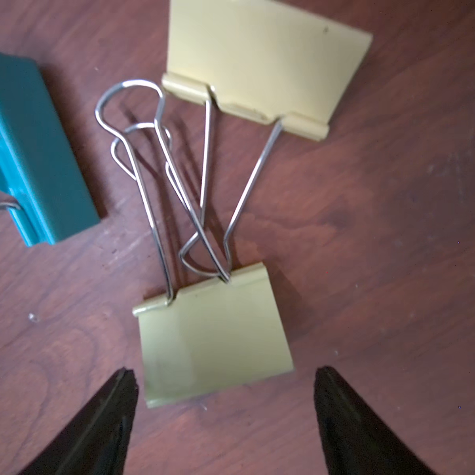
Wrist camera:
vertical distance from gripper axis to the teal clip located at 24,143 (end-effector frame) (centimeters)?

up by 7.6 centimeters

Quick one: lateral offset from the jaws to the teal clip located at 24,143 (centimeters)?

left by 5.7 centimeters

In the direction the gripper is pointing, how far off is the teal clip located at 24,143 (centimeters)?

1.4 centimeters

